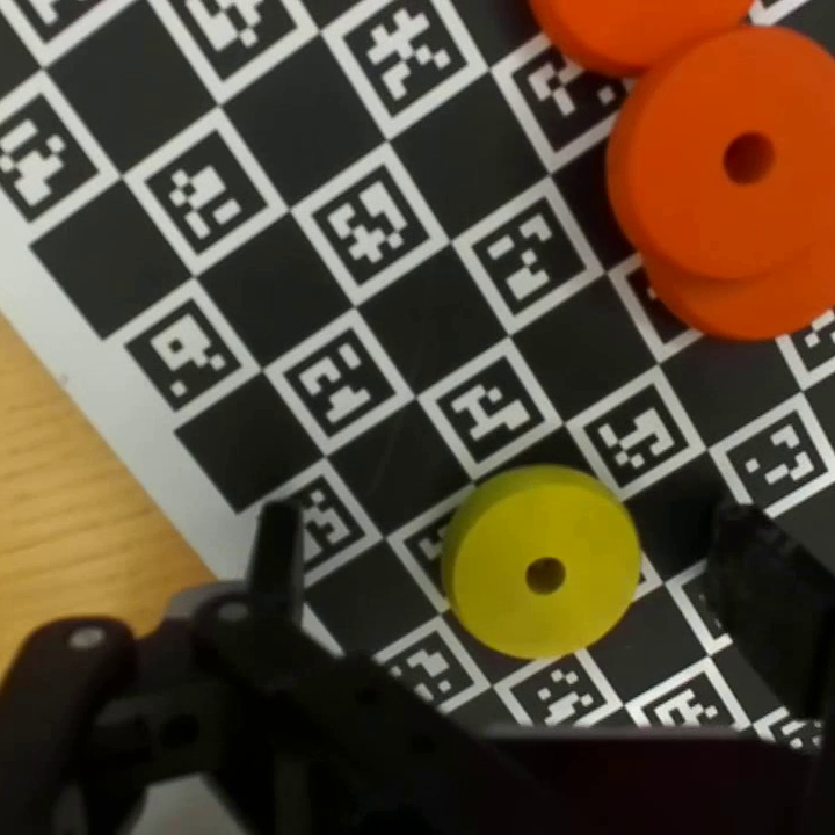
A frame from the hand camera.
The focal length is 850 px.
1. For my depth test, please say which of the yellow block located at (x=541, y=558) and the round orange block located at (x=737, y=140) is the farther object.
The yellow block.
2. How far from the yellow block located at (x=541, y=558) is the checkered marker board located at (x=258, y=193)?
3.3 inches.
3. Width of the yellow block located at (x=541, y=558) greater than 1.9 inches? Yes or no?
No.
